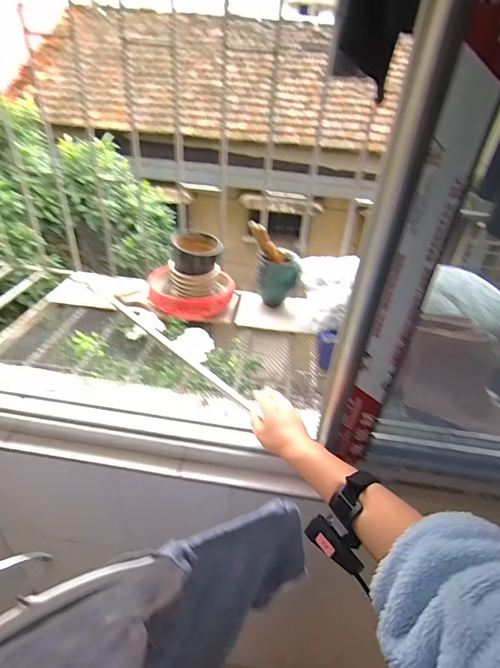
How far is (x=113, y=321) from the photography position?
3.239 ft

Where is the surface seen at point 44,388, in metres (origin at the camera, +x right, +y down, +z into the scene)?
(-0.389, 0.103, 0.734)

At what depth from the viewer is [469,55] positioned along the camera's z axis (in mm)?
285

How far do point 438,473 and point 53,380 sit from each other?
705 mm

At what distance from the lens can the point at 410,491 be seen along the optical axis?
0.590m

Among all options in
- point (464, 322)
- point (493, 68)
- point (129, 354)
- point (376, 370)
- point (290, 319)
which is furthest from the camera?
point (290, 319)

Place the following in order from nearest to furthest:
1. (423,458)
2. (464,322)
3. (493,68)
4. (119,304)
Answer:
(493,68)
(423,458)
(464,322)
(119,304)

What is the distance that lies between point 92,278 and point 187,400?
1.941 feet

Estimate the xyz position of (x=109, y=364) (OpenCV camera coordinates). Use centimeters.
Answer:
(-30.7, 6.8, 84.6)

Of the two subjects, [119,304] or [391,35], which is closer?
[391,35]

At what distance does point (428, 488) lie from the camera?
0.583 m

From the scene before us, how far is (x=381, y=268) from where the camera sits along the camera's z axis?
417mm

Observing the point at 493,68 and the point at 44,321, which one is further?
the point at 44,321

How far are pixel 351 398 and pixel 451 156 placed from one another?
29.7 centimetres

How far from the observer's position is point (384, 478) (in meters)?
0.587

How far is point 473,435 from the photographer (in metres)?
0.614

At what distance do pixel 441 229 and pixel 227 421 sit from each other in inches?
19.03

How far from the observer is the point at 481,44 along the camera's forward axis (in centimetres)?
28.2

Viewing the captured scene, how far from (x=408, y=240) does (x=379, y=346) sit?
130 millimetres

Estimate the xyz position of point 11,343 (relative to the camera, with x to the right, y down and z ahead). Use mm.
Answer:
(-559, 22, 907)

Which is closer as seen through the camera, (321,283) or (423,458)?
(423,458)

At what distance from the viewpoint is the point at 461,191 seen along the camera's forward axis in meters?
0.340

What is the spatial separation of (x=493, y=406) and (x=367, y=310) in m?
0.462
